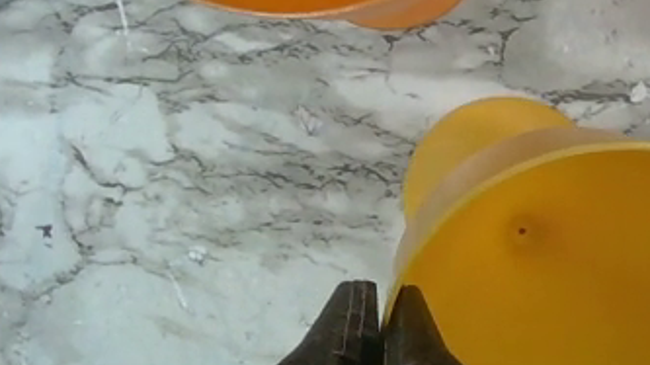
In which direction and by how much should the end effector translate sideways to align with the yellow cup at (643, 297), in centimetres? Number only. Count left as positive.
-5.9

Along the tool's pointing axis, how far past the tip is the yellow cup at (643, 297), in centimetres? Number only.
1.6

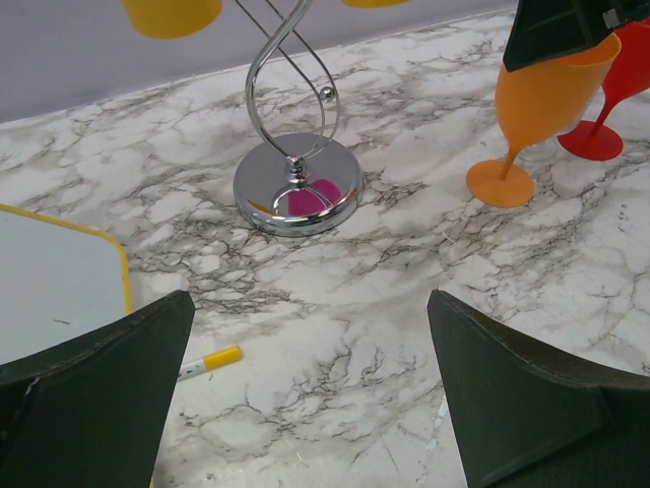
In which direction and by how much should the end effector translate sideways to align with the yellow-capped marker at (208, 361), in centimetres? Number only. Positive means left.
+9.5

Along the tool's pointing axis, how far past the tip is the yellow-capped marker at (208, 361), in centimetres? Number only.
6.2

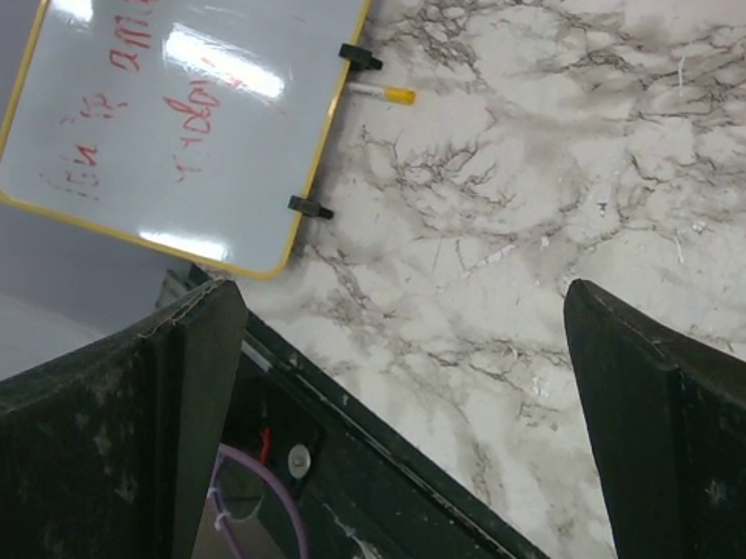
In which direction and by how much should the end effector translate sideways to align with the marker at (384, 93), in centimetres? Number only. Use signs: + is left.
+2.8

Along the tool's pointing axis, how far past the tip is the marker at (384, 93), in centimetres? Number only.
36.2

